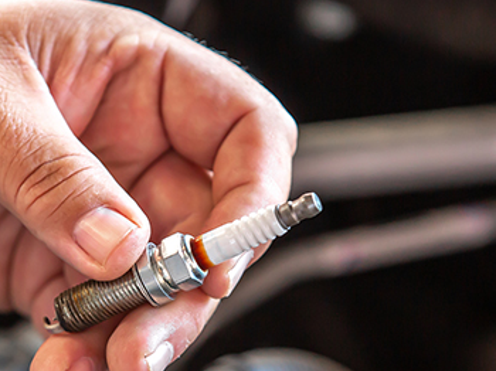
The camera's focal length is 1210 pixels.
**How far back from the lens is the spark plug? Round it.**
Roughly 0.34 m from the viewpoint.

**Does the spark plug measure less than 0.03 m from side to side?**
yes

**What does the spark plug measure lengthwise? Round it.**
It's 0.08 m long.

